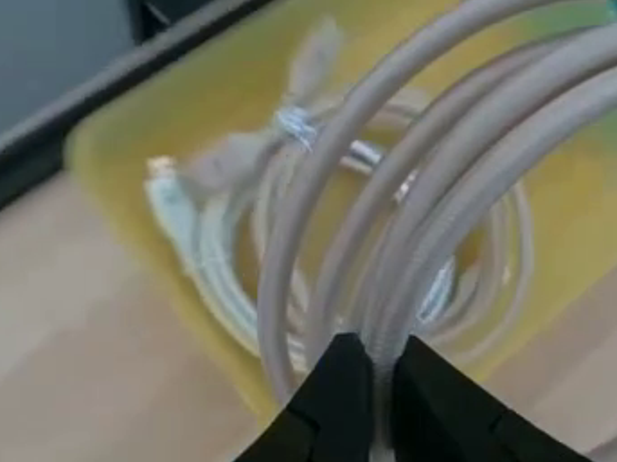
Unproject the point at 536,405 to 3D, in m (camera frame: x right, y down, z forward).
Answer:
(0.129, 0.099, 0.321)

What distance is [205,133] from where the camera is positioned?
0.955ft

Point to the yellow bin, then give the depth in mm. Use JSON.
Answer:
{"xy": [139, 141], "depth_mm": 267}

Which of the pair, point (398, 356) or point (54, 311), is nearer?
point (398, 356)

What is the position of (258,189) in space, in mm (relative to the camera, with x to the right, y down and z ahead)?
(-23, -19, 269)

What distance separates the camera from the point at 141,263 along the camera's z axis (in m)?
0.291

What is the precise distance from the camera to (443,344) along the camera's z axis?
1.012 feet

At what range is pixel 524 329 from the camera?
0.327 metres

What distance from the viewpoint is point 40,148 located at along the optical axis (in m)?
0.279

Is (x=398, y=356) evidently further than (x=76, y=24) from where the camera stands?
No

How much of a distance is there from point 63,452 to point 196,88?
181 mm

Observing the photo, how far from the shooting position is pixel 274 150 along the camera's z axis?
0.877 ft

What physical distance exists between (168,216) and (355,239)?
18.4 centimetres

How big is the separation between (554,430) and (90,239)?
272 millimetres

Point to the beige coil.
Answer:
[357, 306]

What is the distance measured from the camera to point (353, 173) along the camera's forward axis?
30.5 cm

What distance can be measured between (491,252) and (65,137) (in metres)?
0.218

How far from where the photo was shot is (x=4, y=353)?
27.4 centimetres

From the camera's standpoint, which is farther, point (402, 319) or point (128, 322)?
point (128, 322)
